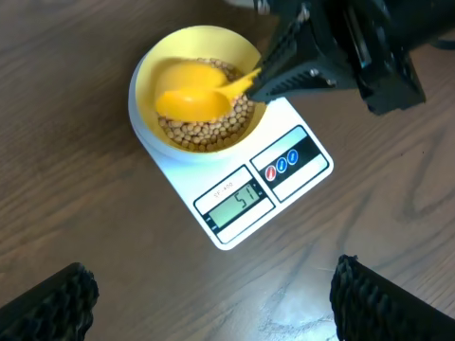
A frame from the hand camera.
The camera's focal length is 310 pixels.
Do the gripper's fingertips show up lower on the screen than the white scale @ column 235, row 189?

Yes.

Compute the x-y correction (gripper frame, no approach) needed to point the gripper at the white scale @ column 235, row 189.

Right by 2.3 cm, down by 8.5 cm.

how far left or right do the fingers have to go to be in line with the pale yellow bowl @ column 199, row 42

Left by 1.3 cm.

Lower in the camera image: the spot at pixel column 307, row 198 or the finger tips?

The finger tips.

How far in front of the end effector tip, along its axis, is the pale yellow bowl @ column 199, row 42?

24.7 cm.

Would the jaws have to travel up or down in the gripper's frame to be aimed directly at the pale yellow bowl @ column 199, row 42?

Up.

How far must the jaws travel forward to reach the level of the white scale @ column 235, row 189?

20.5 cm.

